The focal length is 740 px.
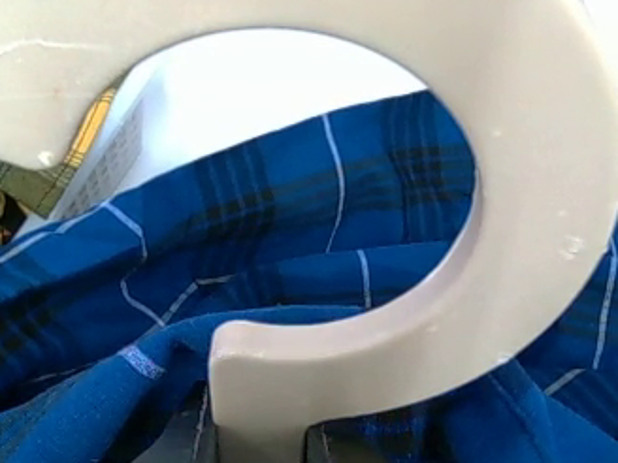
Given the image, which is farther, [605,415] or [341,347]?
[605,415]

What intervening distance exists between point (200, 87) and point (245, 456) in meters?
0.42

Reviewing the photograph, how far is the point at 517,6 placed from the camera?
3.09 inches

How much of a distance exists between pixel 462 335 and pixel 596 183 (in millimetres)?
28

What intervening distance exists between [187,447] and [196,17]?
2.33 inches

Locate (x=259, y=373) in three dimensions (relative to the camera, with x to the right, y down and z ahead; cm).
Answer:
(-0.8, 2.2, 11.1)

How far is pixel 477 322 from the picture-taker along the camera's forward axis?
0.338ft

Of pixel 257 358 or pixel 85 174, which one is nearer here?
pixel 257 358

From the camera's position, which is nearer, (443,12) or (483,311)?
(443,12)

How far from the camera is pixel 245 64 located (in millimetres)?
522

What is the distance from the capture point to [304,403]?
0.11 metres

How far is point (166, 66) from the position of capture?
52.4cm

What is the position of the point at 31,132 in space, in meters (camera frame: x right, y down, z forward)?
(-0.033, -0.012, 0.088)

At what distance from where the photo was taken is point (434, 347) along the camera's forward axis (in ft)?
0.35

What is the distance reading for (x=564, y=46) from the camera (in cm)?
8.1

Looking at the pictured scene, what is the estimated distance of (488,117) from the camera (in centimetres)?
8.6

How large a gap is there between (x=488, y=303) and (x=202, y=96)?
1.424 feet

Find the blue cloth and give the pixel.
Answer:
(12, 383)
